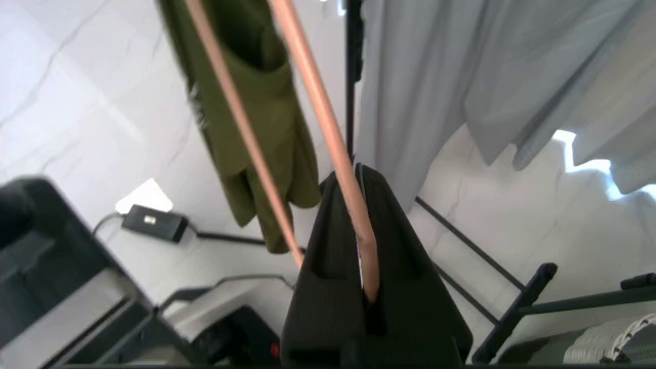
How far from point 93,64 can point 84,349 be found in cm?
153.5

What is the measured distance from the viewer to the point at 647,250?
3.526 feet

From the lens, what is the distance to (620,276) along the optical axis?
3.422ft

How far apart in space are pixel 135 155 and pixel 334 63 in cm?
91.1

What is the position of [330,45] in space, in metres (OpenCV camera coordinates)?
(0.018, -0.638, 1.512)

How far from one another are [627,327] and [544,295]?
48.2 cm

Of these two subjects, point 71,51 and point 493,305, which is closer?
point 493,305

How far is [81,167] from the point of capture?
1.256 meters

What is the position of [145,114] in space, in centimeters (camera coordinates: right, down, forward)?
(-75.6, -29.0, 135.7)

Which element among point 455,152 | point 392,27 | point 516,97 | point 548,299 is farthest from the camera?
point 455,152

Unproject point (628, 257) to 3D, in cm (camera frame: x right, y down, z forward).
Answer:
(99.5, 24.4, 106.7)

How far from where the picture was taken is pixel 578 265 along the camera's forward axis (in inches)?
41.78

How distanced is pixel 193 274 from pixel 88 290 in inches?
28.63

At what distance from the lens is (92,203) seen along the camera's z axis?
1.195m

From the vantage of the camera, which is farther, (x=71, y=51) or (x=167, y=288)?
(x=71, y=51)

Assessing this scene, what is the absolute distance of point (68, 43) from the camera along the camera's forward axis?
1529 mm

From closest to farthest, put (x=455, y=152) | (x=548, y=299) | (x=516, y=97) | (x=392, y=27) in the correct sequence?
(x=392, y=27) → (x=516, y=97) → (x=548, y=299) → (x=455, y=152)

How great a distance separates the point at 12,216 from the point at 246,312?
20.61 inches

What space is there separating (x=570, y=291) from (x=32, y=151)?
6.617 ft

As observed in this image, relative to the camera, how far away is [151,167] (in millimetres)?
1255

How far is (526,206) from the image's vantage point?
1.153 m

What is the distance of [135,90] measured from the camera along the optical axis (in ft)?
4.621

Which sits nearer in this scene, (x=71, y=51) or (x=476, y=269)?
(x=476, y=269)
